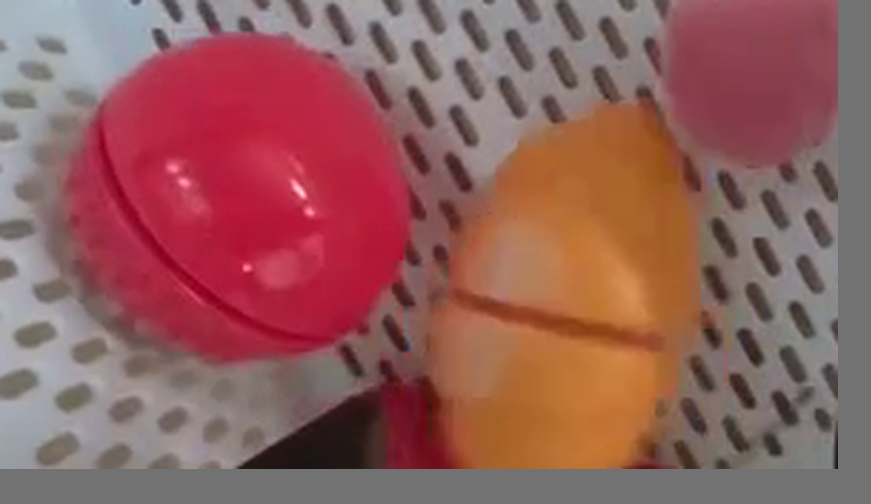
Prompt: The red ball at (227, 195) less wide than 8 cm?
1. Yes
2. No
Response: 1. Yes

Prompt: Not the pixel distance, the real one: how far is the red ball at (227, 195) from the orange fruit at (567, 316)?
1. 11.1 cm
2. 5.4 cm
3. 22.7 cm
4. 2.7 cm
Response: 2. 5.4 cm

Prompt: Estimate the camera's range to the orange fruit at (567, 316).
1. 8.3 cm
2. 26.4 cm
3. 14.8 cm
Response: 3. 14.8 cm

